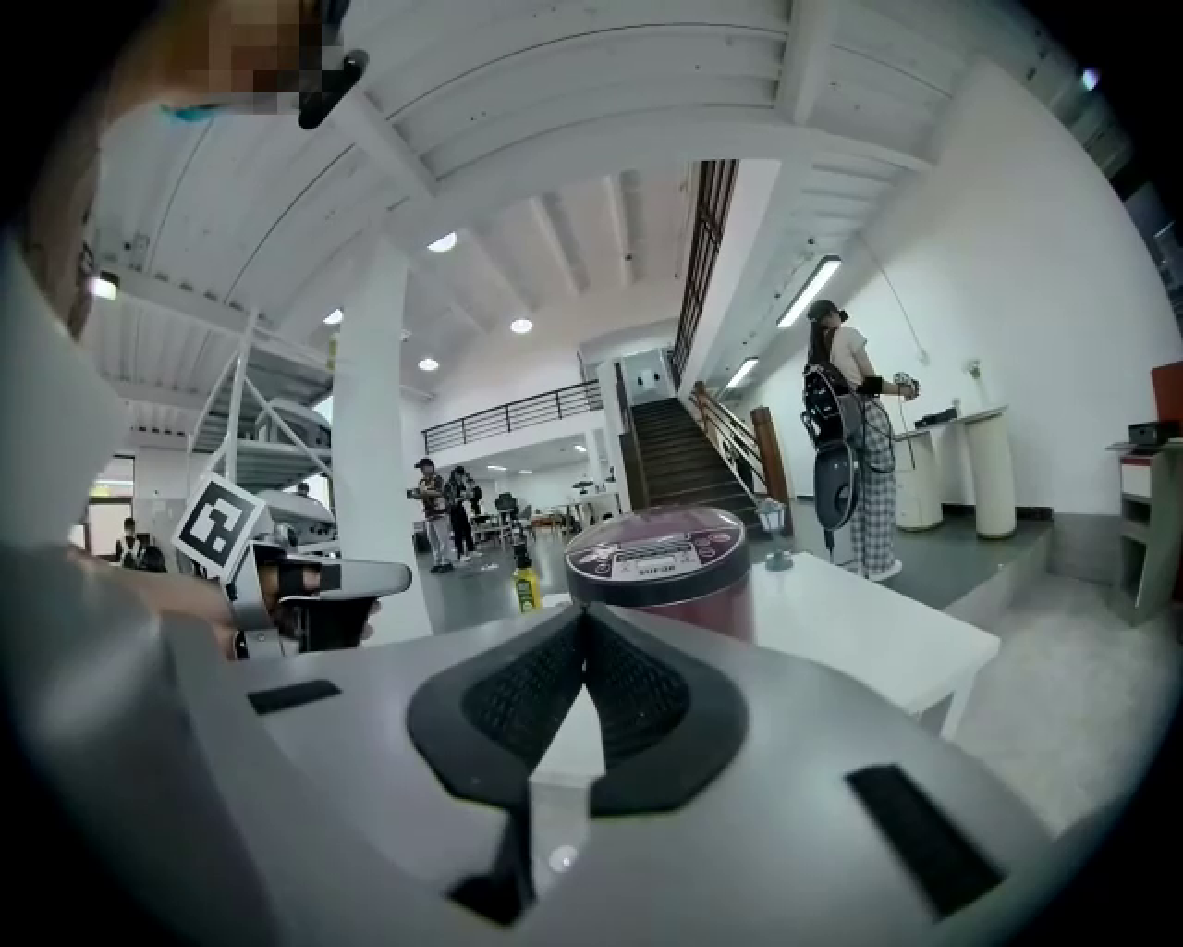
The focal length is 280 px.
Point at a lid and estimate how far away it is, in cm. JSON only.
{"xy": [675, 553], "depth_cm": 27.4}
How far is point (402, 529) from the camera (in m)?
1.108
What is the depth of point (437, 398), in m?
7.990
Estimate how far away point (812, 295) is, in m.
1.962
